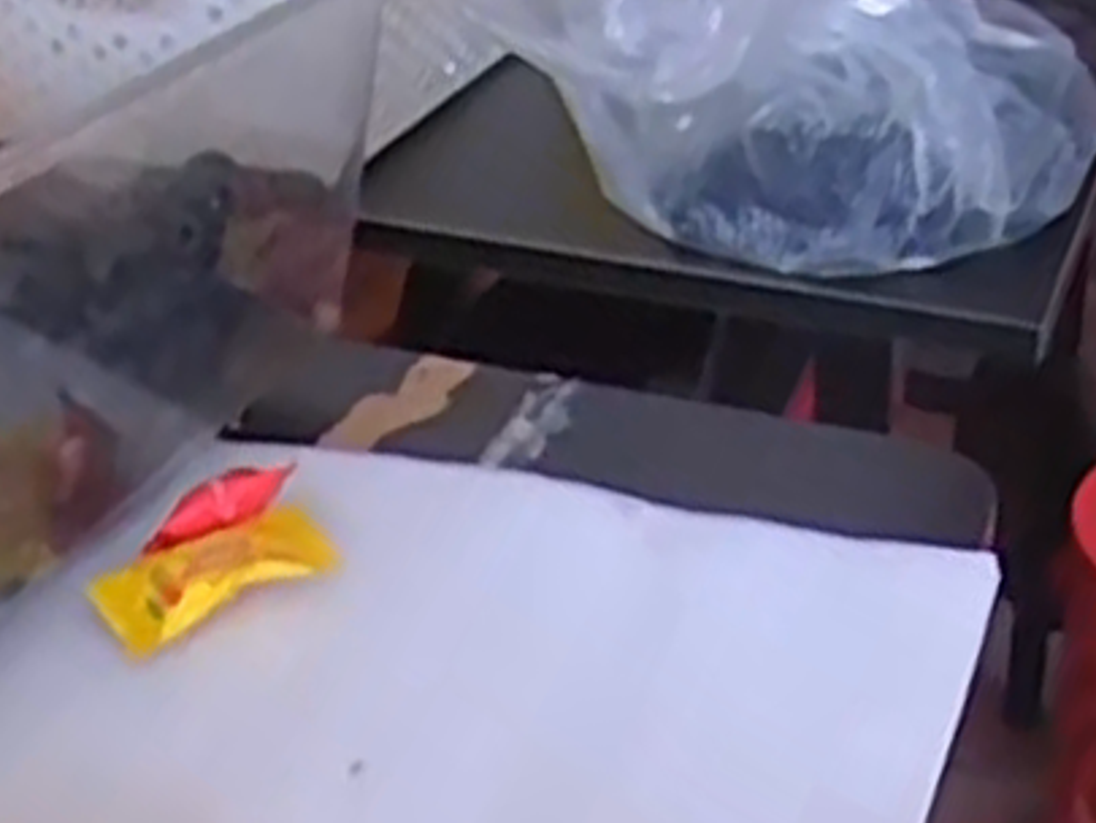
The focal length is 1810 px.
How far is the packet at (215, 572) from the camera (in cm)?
48.8
